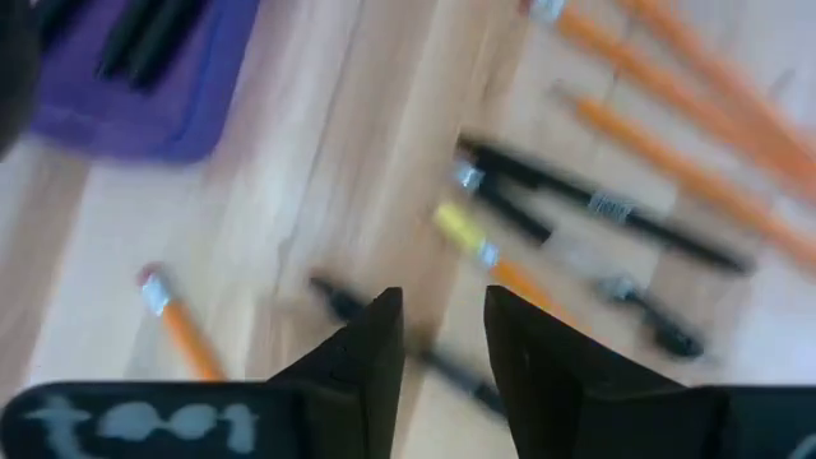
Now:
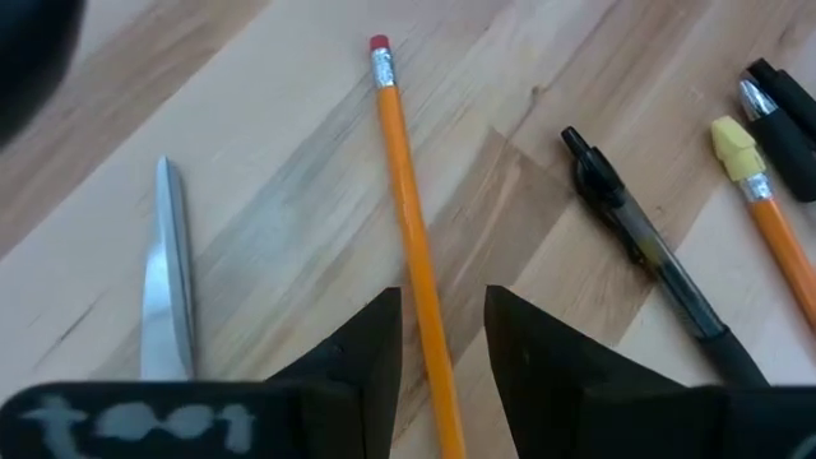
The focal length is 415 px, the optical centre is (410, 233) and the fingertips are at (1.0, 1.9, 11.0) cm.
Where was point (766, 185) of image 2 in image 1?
[494, 250]
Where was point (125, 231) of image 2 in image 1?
out of view
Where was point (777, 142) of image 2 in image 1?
[502, 201]
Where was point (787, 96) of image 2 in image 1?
[500, 155]
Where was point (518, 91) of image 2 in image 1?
[267, 257]
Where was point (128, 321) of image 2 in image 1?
out of view
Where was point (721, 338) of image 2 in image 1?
[485, 394]
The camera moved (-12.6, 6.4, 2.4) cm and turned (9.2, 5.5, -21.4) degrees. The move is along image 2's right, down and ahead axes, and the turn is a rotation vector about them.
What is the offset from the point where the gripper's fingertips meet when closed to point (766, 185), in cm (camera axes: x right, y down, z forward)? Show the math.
In image 1: (494, 250)
Lens distortion: small
Corrected for the turn = (494, 250) rotated by (-9.2, -5.5, 21.4) degrees = (431, 338)
Parallax in x = 431 − 766 = -335 px
Pixels from centre = 431 − 410 = 21 px
Depth = (focal length × move right − pixels from centre × move ahead) ÷ parallax = (415 × (-12.6) − 21 × 2.4) ÷ (-335) = (-5229 − 50.4) ÷ (-335) = -5279.4 ÷ (-335) = 15.8 cm
Right of the camera ≈ 13.8 cm
Down from the camera ≈ -1.9 cm
Offset = (right, down, depth) − fingertips = (13.8, -1.9, 15.8) − (1.0, 1.9, 11.0) = (12.8, -3.8, 4.8) cm
Between the fingers? no
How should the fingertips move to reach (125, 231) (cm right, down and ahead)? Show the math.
In image 1: out of view, so can't triangulate
Depth by eye ≈ 12.5 cm
Right of the camera = (x − centre x) × depth ÷ focal length = (125 − 410) × 12.5 ÷ 415 = -8.6 cm
Down from the camera = (y − centre y) × depth ÷ focal length = (231 − 233) × 12.5 ÷ 415 = -0.1 cm
Offset = (right, down, depth) − fingertips = (-8.6, -0.1, 12.5) − (1.0, 1.9, 11.0) = (-9.6, -2.0, 1.5) cm
Between the fingers? no
